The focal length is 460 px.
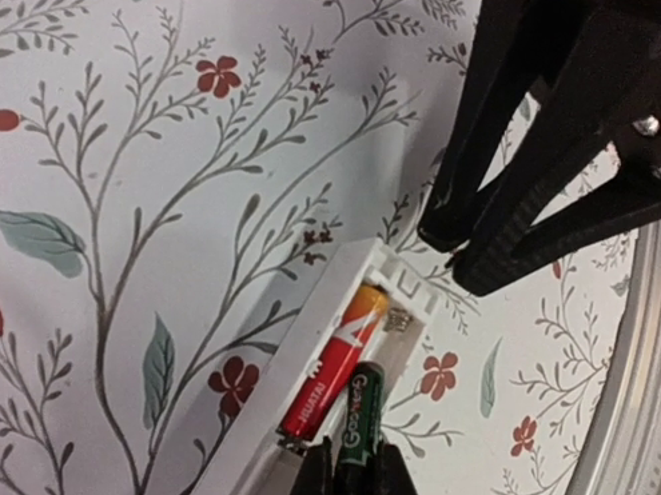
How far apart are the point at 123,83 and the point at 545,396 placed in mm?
205

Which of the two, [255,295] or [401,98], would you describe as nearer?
[255,295]

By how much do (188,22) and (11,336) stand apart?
0.100m

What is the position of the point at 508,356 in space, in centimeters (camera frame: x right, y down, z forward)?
(7.2, 4.5, 17.3)

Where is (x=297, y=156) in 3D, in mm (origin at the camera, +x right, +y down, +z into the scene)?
(-10, -27, 134)

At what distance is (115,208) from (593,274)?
0.223 metres

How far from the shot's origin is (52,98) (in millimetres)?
100

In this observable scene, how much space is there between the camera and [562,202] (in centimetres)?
20.5

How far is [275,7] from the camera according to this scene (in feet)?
0.443

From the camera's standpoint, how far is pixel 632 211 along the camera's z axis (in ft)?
0.353

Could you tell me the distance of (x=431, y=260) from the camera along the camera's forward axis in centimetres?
15.7

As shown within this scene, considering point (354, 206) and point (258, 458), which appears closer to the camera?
point (258, 458)

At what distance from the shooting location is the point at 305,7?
141 millimetres

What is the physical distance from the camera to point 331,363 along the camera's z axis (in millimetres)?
108

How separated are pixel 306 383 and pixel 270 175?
0.059 metres

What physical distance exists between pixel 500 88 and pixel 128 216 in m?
0.102

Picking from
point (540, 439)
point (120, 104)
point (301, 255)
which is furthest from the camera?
point (540, 439)

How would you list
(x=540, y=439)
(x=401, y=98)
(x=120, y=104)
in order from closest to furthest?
(x=120, y=104) < (x=401, y=98) < (x=540, y=439)

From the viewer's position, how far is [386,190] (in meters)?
0.150

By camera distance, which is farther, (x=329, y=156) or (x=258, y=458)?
(x=329, y=156)

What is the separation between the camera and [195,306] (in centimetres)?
11.5

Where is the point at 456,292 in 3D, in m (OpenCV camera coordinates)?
(0.046, 0.017, 0.161)
